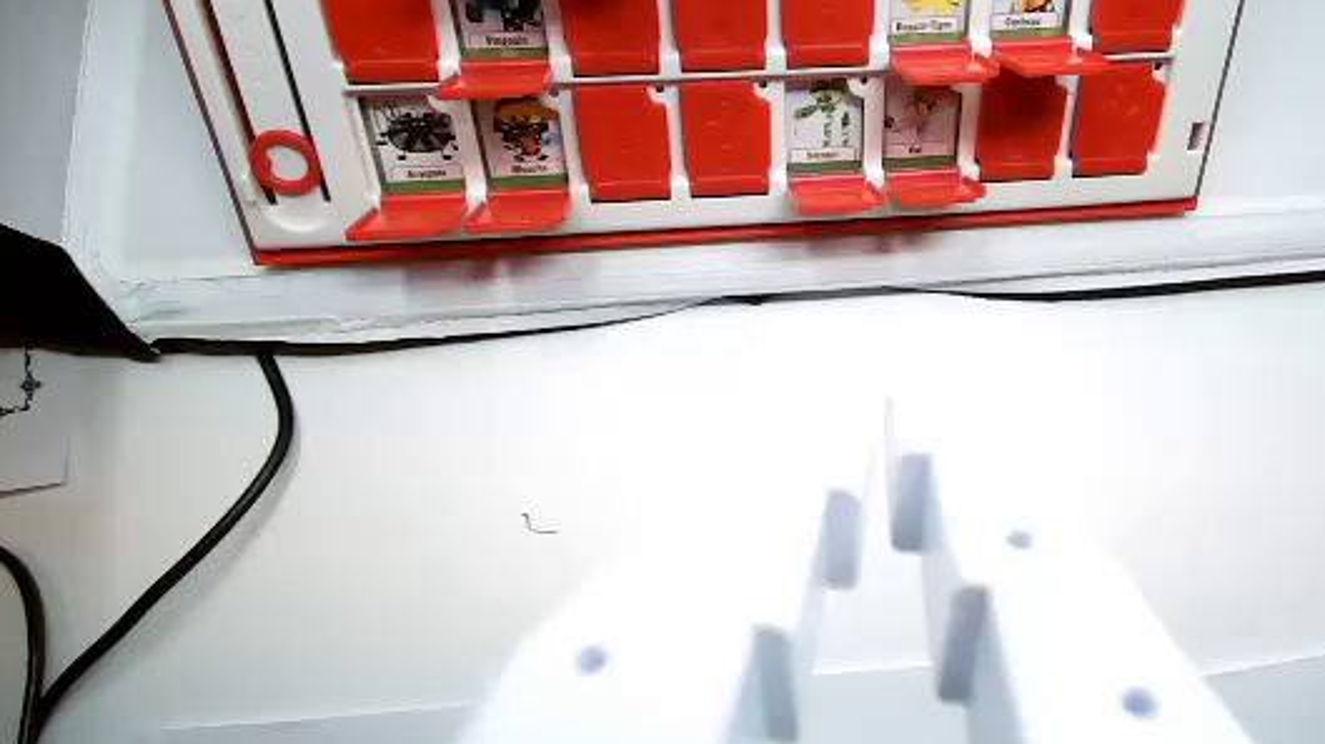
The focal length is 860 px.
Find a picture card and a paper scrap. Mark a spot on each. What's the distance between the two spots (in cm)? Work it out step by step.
Picture card: at (524, 136), depth: about 27.4 cm
Paper scrap: at (8, 422), depth: about 27.6 cm
Difference in the image plane: about 18.9 cm
Depth difference = 27.6 - 27.4 = 0.2 cm
Straight-line distance = sqrt(difference in the image plane^2 + depth difference^2) = sqrt(18.9^2 + 0.2^2) = 18.9 cm
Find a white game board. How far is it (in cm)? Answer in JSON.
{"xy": [1208, 1], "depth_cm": 26.8}
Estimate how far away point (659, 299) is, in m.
0.29
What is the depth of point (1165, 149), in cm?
28.9
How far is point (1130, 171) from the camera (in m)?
0.29
